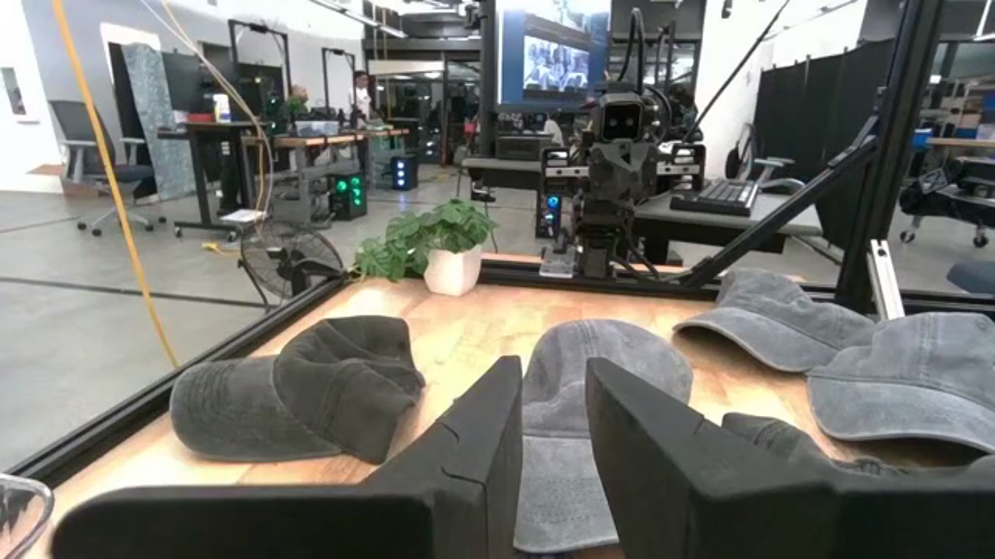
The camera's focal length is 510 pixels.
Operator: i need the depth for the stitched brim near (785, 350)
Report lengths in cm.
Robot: 52.1 cm.
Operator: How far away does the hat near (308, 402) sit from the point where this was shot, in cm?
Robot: 38.4 cm.
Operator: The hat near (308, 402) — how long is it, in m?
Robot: 0.195 m.
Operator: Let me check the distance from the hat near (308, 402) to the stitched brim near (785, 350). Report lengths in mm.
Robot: 465 mm.
